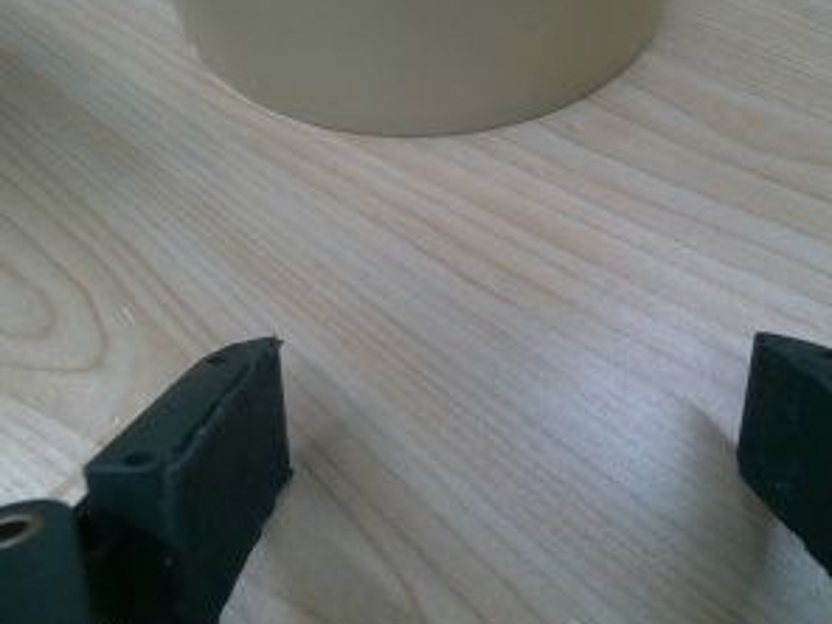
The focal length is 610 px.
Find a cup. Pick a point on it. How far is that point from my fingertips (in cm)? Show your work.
Where the fingertips would meet: at (507, 373), depth ≈ 11.2 cm
Cup: at (414, 63), depth ≈ 12.2 cm
Ahead = object depth - fingertip depth = 12.2 - 11.2 = 1.0 cm
Right of the fingertips ≈ -1.8 cm
Down from the fingertips ≈ -6.1 cm
Straight-line distance = sqrt(ahead^2 + right^2 + down^2) = sqrt(1.0^2 + (-1.8)^2 + (-6.1)^2) = 6.4 cm
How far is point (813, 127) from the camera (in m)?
0.14
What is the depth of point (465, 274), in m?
0.12
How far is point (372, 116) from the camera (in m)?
0.14
